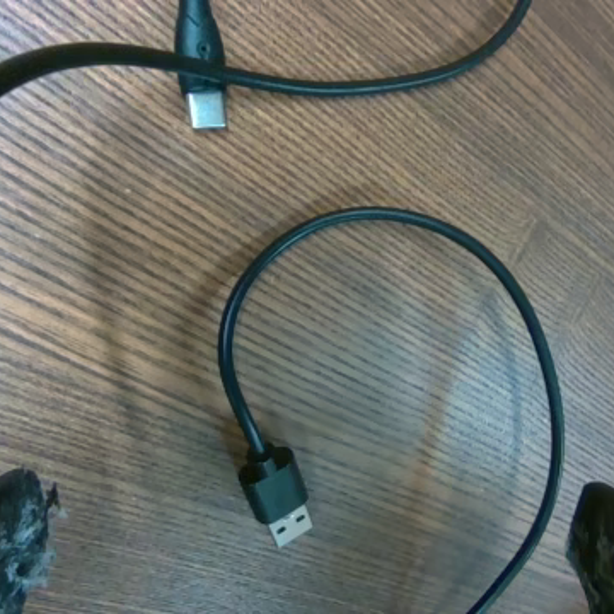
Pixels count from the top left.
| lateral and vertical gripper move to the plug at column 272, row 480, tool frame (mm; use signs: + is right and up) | -11, -30 |
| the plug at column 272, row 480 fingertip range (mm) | 49 |
